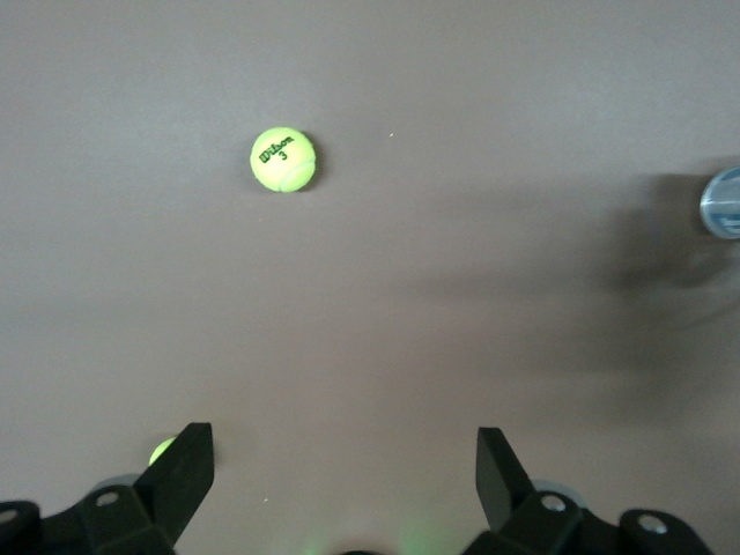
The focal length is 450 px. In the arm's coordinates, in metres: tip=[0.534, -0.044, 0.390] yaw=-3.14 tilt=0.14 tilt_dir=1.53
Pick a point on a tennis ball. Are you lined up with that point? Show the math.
Tennis ball: pixel (283, 155)
Going straight down, the gripper lands at: (366, 260)
Offset right in the image ≈ -0.081 m
Offset up in the image ≈ 0.122 m
Image right, in the arm's axes = (cos(yaw), sin(yaw)) = (cos(-3.14), sin(-3.14)) = (-1.000, -0.002)
Image up, in the arm's axes = (-sin(yaw), cos(yaw)) = (0.002, -1.000)
Move = offset right × image right + offset up × image up = -0.081 × (-1.000, -0.002) + 0.122 × (0.002, -1.000) = (0.081, -0.122) m
Target = tip + move = (0.534, -0.044) + (0.081, -0.122) = (0.615, -0.166) m
Distance to move = √(0.081² + (-0.122)²) = 0.146 m
Lined up (within 0.02 m)? 0.146 ≥ 0.02, so no
